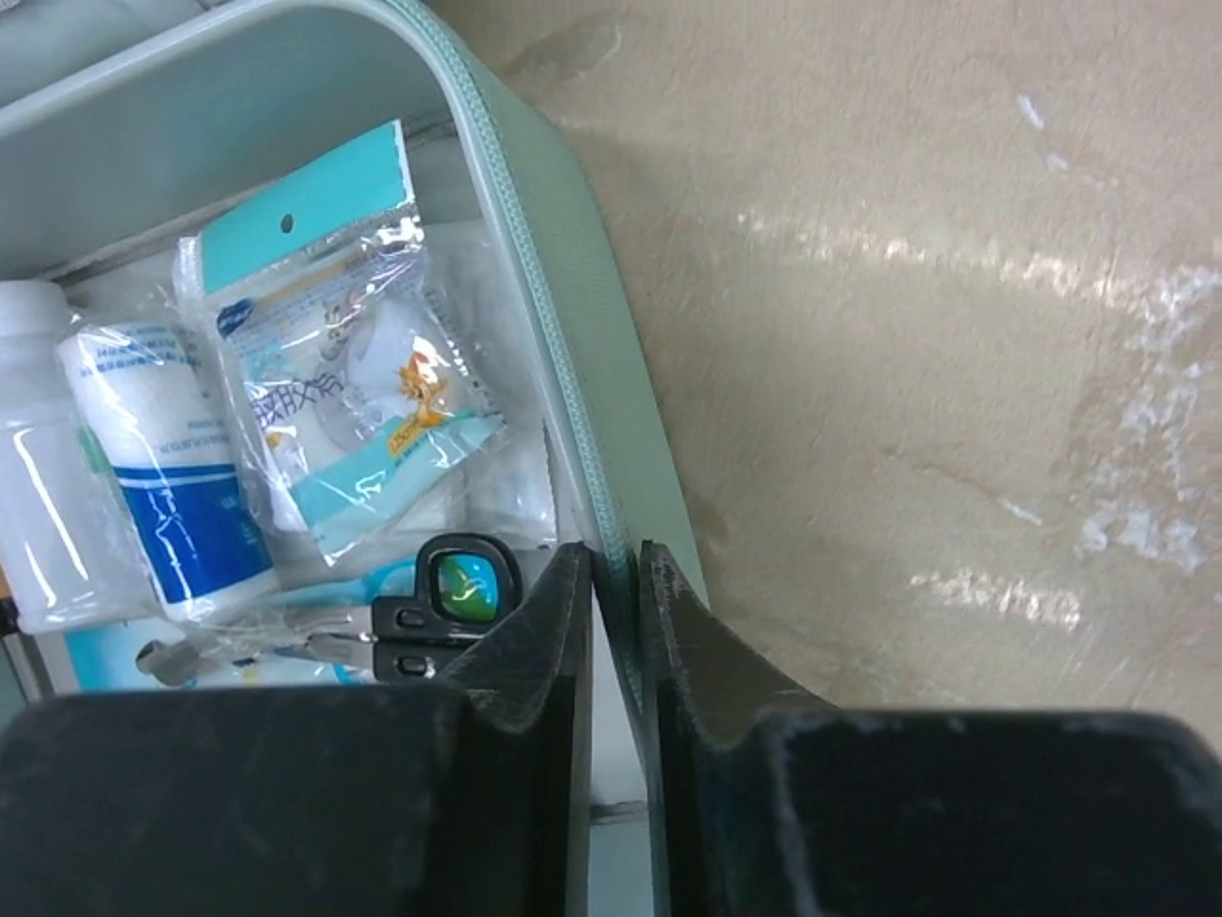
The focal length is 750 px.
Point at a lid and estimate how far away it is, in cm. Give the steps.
Location: (31, 304)
Endpoints: (35, 281), (35, 333)
Size in the image = 333 - 281 = 52 px
Actual size ~ 1.6 cm
Distance from the camera = focal length * actual size / size in the image = 750 * 1.6 / 52 = 23.1 cm
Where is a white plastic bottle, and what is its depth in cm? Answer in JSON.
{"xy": [69, 553], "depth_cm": 22.1}
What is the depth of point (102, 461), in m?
0.219
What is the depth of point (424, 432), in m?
0.192
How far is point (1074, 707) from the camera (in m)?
0.033
